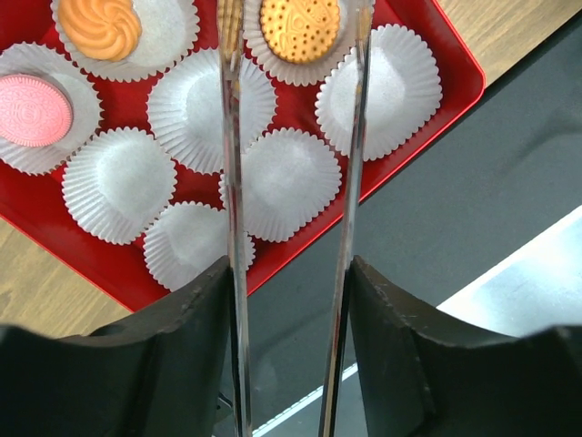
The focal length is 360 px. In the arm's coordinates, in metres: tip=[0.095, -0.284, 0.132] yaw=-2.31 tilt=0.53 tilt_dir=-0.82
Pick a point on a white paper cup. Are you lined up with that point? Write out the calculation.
White paper cup: pixel (120, 179)
Going straight down, the gripper lands at: (284, 192)
Offset right in the picture: about -0.113 m
Offset up in the picture: about 0.012 m
Picture right, in the arm's axes = (cos(yaw), sin(yaw)) = (cos(-2.31), sin(-2.31)) = (-0.674, -0.739)
Picture up, in the arm's axes = (-sin(yaw), cos(yaw)) = (0.739, -0.674)
Move = offset right * picture right + offset up * picture up = -0.113 * (-0.674, -0.739) + 0.012 * (0.739, -0.674) = (0.085, 0.075) m
New position = tip + move = (0.095, -0.284) + (0.085, 0.075) = (0.180, -0.209) m
Distance to move = sqrt(0.085^2 + 0.075^2) = 0.113 m
Lined up (within 0.02 m)? 0.113 >= 0.02, so no
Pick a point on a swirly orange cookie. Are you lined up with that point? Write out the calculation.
Swirly orange cookie: pixel (104, 27)
Going straight down, the gripper lands at: (284, 192)
Offset right in the picture: about -0.103 m
Offset up in the picture: about 0.104 m
Picture right, in the arm's axes = (cos(yaw), sin(yaw)) = (cos(-2.31), sin(-2.31)) = (-0.674, -0.739)
Picture up, in the arm's axes = (-sin(yaw), cos(yaw)) = (0.739, -0.674)
Move = offset right * picture right + offset up * picture up = -0.103 * (-0.674, -0.739) + 0.104 * (0.739, -0.674) = (0.146, 0.006) m
New position = tip + move = (0.095, -0.284) + (0.146, 0.006) = (0.241, -0.278) m
Distance to move = sqrt(0.146^2 + 0.006^2) = 0.146 m
Lined up (within 0.02 m)? 0.146 >= 0.02, so no
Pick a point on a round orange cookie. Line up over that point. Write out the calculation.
Round orange cookie: pixel (300, 27)
Going straight down, the gripper lands at: (284, 192)
Offset right in the picture: about 0.011 m
Offset up in the picture: about 0.105 m
Picture right, in the arm's axes = (cos(yaw), sin(yaw)) = (cos(-2.31), sin(-2.31)) = (-0.674, -0.739)
Picture up, in the arm's axes = (-sin(yaw), cos(yaw)) = (0.739, -0.674)
Move = offset right * picture right + offset up * picture up = 0.011 * (-0.674, -0.739) + 0.105 * (0.739, -0.674) = (0.070, -0.079) m
New position = tip + move = (0.095, -0.284) + (0.070, -0.079) = (0.165, -0.363) m
Distance to move = sqrt(0.070^2 + (-0.079)^2) = 0.106 m
Lined up to begin with (within 0.02 m)? 0.106 >= 0.02, so no
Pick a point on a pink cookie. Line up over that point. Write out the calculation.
Pink cookie: pixel (35, 109)
Going straight down, the gripper lands at: (284, 192)
Offset right in the picture: about -0.157 m
Offset up in the picture: about 0.059 m
Picture right, in the arm's axes = (cos(yaw), sin(yaw)) = (cos(-2.31), sin(-2.31)) = (-0.674, -0.739)
Picture up, in the arm's axes = (-sin(yaw), cos(yaw)) = (0.739, -0.674)
Move = offset right * picture right + offset up * picture up = -0.157 * (-0.674, -0.739) + 0.059 * (0.739, -0.674) = (0.149, 0.076) m
New position = tip + move = (0.095, -0.284) + (0.149, 0.076) = (0.244, -0.208) m
Distance to move = sqrt(0.149^2 + 0.076^2) = 0.167 m
Lined up to begin with (within 0.02 m)? 0.167 >= 0.02, so no
